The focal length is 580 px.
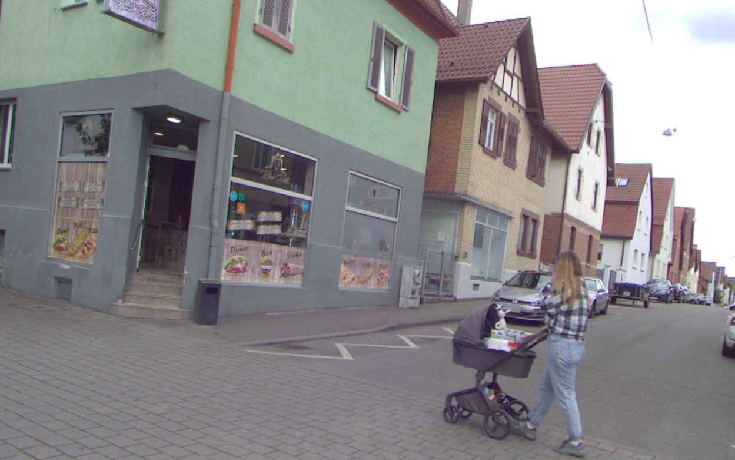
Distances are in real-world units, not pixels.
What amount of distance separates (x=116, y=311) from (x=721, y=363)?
12.0 meters

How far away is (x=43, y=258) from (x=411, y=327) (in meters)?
7.48

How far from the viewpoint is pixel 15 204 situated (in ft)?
40.8

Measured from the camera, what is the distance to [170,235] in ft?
46.7

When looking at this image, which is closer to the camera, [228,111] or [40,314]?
[40,314]

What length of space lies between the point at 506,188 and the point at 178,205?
1198 cm

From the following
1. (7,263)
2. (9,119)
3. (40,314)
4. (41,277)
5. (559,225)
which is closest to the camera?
(40,314)

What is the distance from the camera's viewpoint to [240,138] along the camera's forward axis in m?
11.2

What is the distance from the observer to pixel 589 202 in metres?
32.5

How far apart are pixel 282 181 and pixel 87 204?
358 centimetres

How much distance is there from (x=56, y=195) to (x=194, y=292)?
3569mm

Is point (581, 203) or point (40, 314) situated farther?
point (581, 203)

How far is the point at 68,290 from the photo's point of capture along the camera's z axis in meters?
11.0

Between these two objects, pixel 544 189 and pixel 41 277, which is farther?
pixel 544 189

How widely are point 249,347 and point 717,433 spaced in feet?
20.9

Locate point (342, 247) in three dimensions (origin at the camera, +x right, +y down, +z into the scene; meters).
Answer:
(-0.58, 0.40, 13.82)

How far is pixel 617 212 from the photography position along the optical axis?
146 feet

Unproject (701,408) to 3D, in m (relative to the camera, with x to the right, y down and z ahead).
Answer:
(4.49, 2.29, 7.38)

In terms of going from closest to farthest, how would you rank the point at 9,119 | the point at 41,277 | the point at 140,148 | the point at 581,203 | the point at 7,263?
the point at 140,148
the point at 41,277
the point at 7,263
the point at 9,119
the point at 581,203

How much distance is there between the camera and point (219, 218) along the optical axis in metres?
10.8

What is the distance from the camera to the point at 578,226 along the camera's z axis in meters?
31.0

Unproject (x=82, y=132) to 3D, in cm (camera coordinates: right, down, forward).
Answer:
(-526, -172, 1130)

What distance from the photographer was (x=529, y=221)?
80.4 feet
